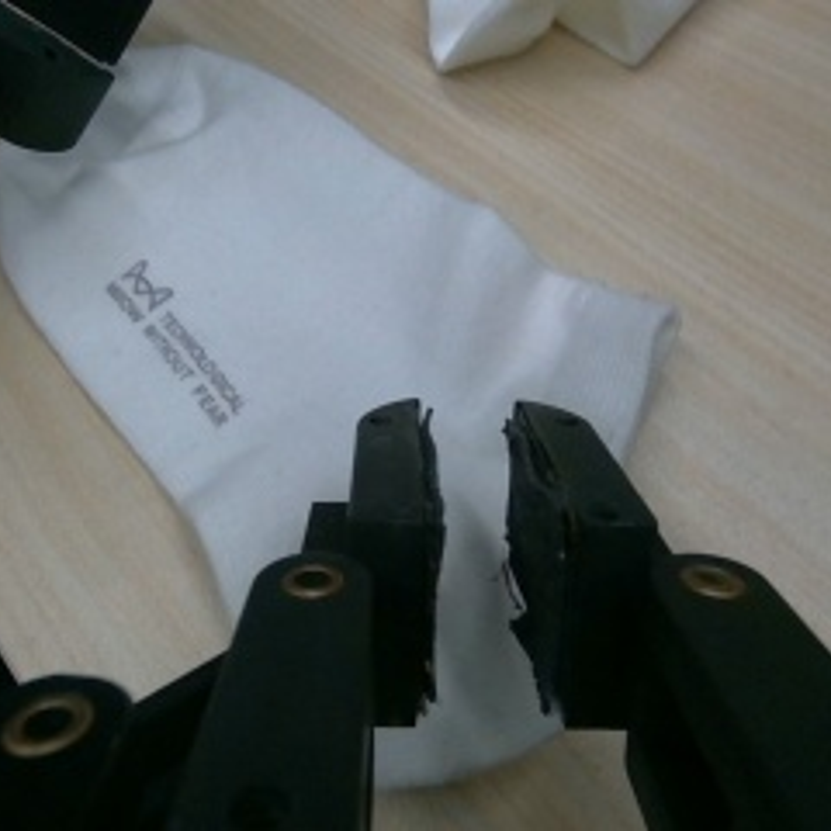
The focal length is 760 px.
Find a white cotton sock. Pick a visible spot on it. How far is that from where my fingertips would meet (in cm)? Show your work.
Where the fingertips would meet: pixel (460, 459), depth ≈ 11.2 cm
White cotton sock: pixel (264, 285), depth ≈ 15.4 cm
Forward = object depth − fingertip depth = 15.4 − 11.2 = 4.2 cm
Right of the fingertips ≈ -3.6 cm
Down from the fingertips ≈ -3.3 cm
Total distance = √(forward² + right² + down²) = √(4.2² + (-3.6)² + (-3.3)²) = 6.4 cm
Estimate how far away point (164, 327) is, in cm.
15.4
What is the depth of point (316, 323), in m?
0.148
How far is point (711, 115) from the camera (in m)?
0.163
